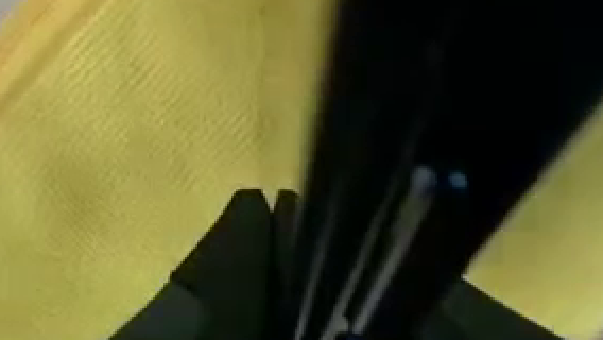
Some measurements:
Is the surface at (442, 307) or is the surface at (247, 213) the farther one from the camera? The surface at (247, 213).
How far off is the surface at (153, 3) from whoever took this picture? 15.8 cm.
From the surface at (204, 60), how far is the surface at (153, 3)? 1.8 cm.
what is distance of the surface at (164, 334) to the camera 6.3 cm.
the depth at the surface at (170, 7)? 15.8 cm.
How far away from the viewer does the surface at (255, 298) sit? 7.2 cm.
